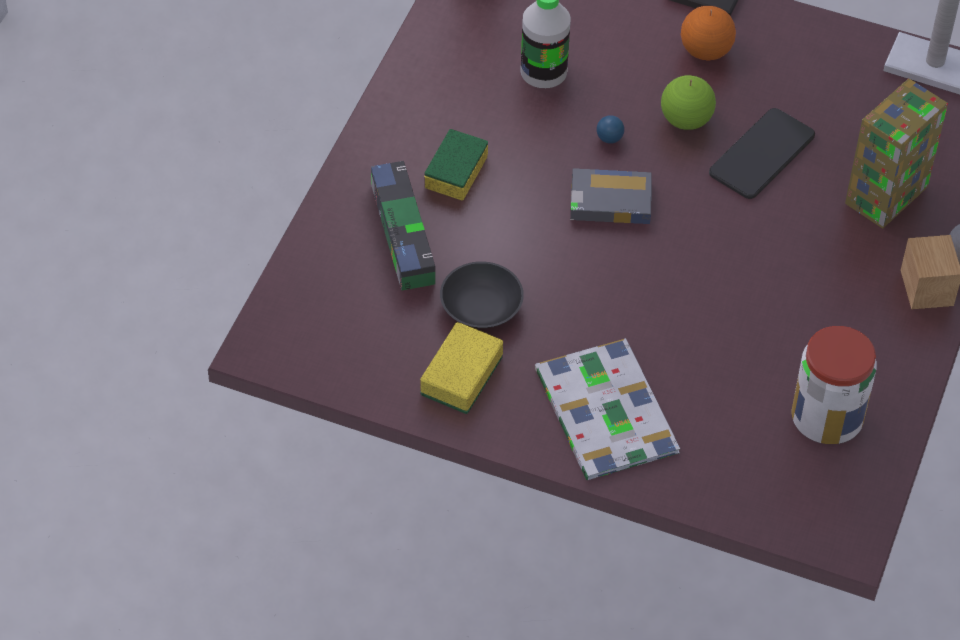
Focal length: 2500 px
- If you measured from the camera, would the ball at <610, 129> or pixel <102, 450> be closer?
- the ball at <610, 129>
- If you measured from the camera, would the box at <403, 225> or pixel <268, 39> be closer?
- the box at <403, 225>
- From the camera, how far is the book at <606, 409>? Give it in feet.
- 10.1 ft
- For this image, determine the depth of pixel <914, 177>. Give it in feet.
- 10.7 ft
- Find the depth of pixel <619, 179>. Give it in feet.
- 10.8 ft
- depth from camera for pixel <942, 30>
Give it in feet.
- 11.1 ft
